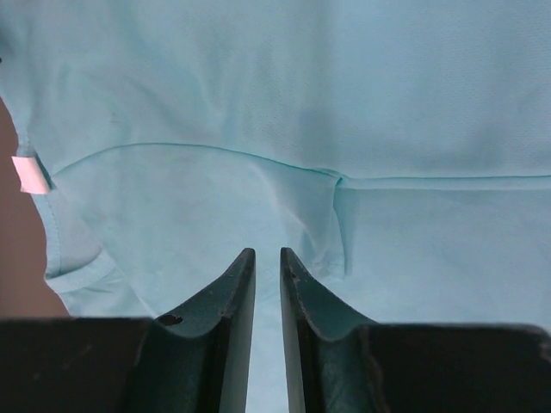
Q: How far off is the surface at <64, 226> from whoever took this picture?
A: 0.243 metres.
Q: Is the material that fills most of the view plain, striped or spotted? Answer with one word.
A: Plain
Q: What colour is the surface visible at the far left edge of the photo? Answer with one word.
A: Brown
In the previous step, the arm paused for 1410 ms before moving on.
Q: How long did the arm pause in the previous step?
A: 1410 ms
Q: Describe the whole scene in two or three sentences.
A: A pale blue-green piece of clothing, possibly a shirt, is spread out with a few folds and covers most of the view. A small pink tag sticks out at its left edge, where a bit of brown surface shows. The two dark fingers of a gripper reach in from the bottom.
